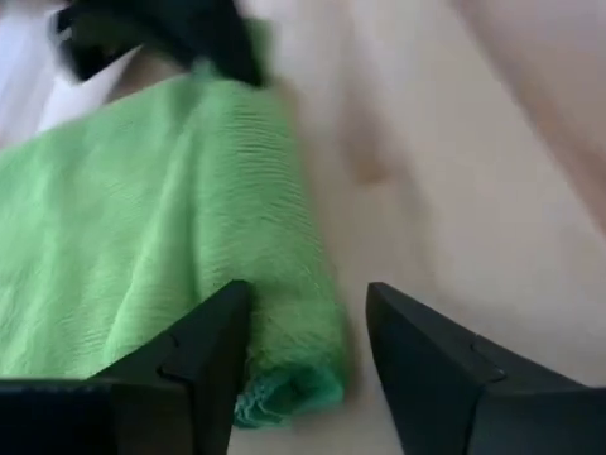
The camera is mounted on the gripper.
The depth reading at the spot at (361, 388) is 4.3 in.
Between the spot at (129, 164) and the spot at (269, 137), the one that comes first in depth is the spot at (269, 137).
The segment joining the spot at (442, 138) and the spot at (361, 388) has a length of 3.3 in.
